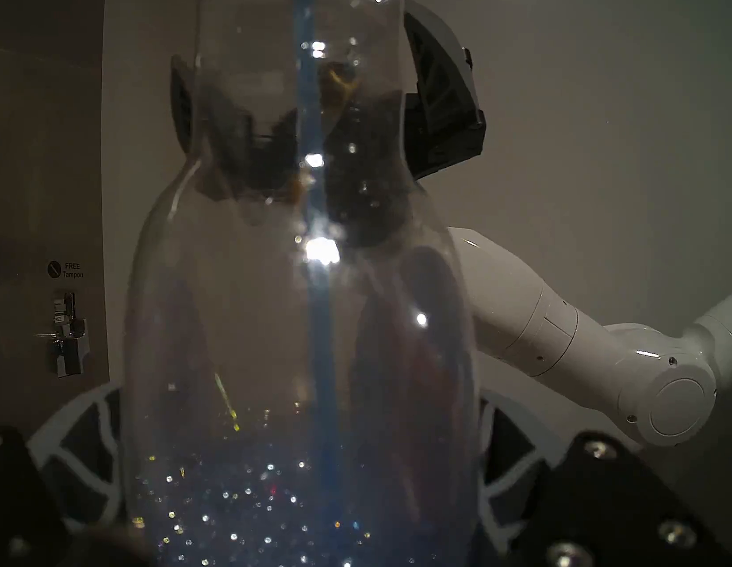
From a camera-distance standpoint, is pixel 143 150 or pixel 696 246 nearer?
pixel 143 150

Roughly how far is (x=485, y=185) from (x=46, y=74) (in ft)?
1.953

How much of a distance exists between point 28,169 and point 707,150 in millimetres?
915

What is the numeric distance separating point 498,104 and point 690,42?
0.359 meters

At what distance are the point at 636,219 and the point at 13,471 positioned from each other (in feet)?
2.555

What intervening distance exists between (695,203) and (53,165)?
2.862 feet

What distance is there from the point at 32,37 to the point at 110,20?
24.0 cm

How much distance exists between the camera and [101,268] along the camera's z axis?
0.415 metres

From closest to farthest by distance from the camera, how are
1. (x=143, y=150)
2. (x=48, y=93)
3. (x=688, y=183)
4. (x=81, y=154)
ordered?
(x=48, y=93) → (x=81, y=154) → (x=143, y=150) → (x=688, y=183)

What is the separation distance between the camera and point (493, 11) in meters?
0.649

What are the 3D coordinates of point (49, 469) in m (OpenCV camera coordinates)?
(-0.053, 0.033, 0.063)

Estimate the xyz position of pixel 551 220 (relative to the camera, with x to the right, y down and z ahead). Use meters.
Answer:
(0.285, -0.094, 0.671)

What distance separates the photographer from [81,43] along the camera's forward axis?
0.381 meters

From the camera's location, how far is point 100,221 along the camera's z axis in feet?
1.360

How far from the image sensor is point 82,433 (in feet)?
0.245

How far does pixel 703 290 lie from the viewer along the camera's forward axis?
66.3 cm

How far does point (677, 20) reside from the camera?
632mm

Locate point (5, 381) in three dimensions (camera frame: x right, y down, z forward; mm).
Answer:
(-289, 85, 294)

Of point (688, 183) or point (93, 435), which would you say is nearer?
point (93, 435)

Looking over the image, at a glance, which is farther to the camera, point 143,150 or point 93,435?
point 143,150

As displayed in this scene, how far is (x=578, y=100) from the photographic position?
2.145 feet

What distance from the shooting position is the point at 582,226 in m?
0.669

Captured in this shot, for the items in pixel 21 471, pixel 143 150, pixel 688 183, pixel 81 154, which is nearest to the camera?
pixel 21 471
